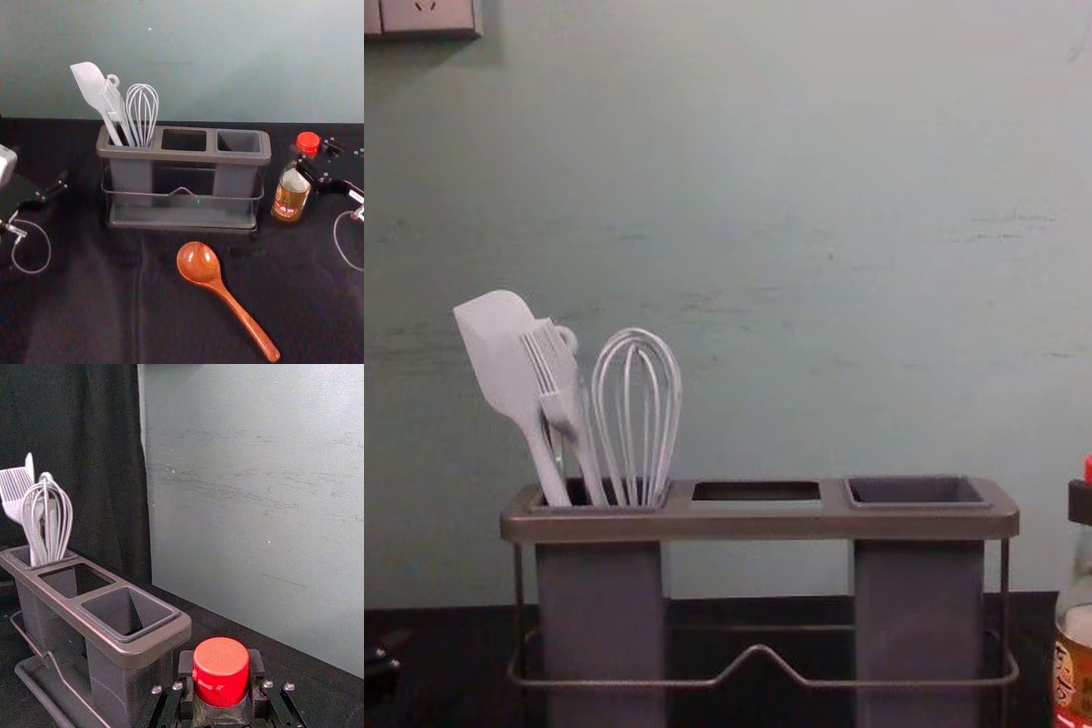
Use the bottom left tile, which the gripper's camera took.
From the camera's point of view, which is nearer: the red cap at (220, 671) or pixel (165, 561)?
The red cap at (220, 671), by the look of it.
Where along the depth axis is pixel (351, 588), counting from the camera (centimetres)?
Pixel (351, 588) sits about 64.6 cm away.
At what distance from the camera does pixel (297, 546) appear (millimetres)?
Pixel (297, 546) sits about 706 mm away.
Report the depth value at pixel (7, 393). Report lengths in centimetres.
Roughly 74.5 cm from the viewpoint.
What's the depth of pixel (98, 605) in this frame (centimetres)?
It's roughly 24.8 cm from the lens.
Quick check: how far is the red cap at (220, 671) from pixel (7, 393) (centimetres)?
Close to 85.9 cm.
